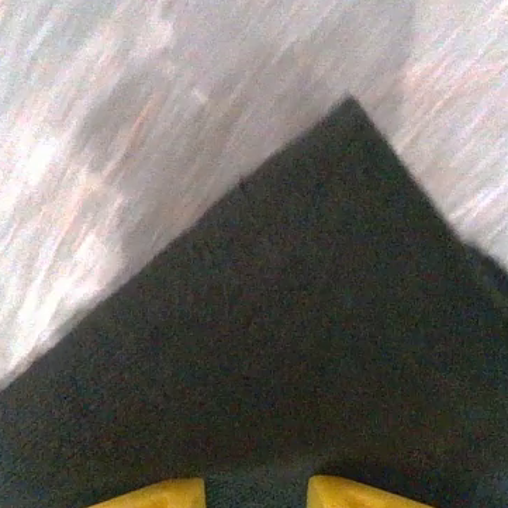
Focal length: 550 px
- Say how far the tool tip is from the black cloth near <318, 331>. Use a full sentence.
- The gap between the jaw tips and the black cloth near <318, 331> is about 0.03 metres.
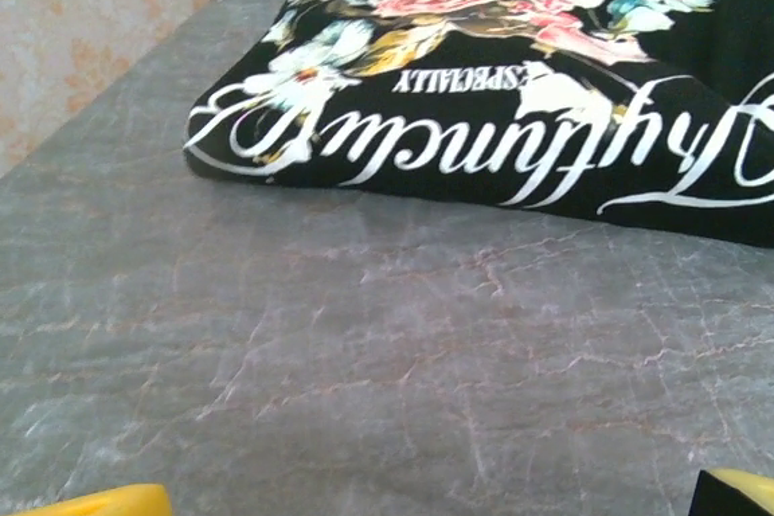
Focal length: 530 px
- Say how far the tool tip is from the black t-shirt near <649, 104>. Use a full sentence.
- The gap between the jaw tips and the black t-shirt near <649, 104> is about 0.14 metres.
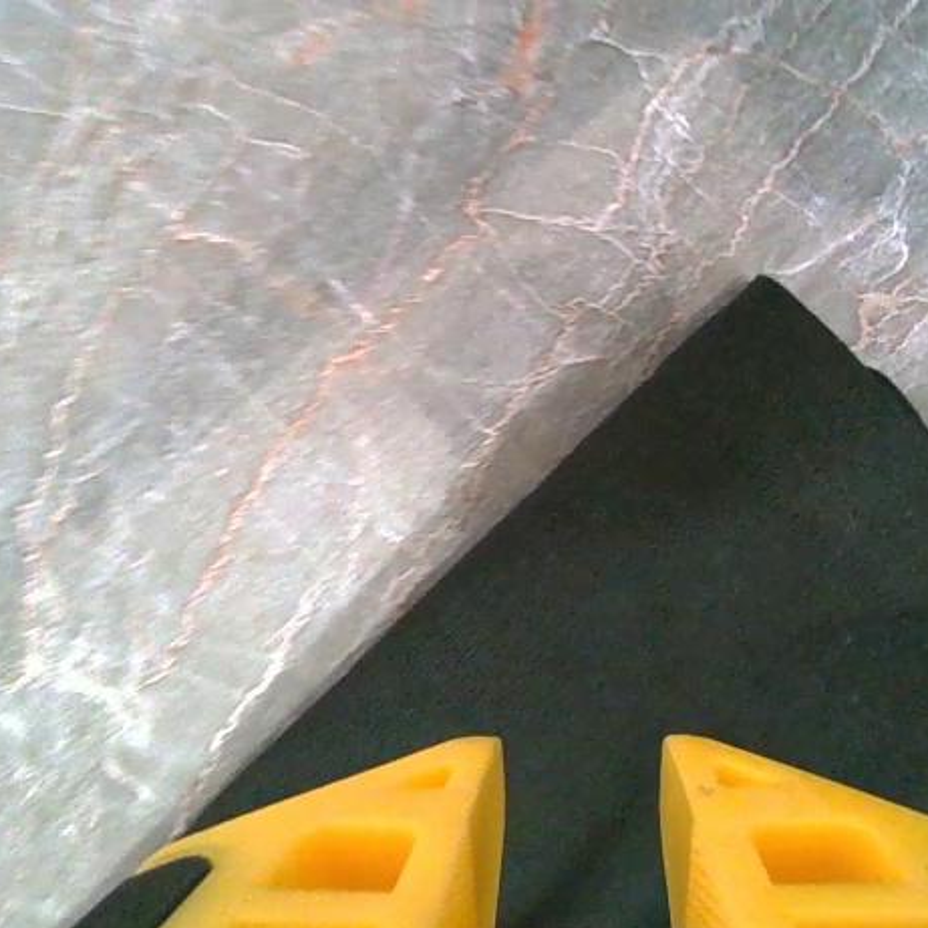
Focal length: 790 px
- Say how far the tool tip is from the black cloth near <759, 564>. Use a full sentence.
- The gap between the jaw tips and the black cloth near <759, 564> is about 0.05 metres.
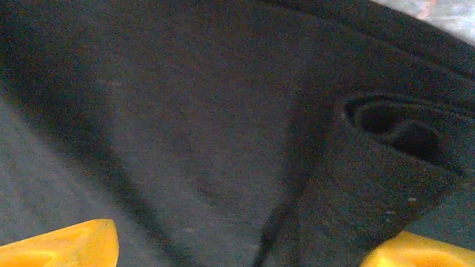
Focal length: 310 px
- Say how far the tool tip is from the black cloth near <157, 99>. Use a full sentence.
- The gap between the jaw tips and the black cloth near <157, 99> is about 0.05 metres.
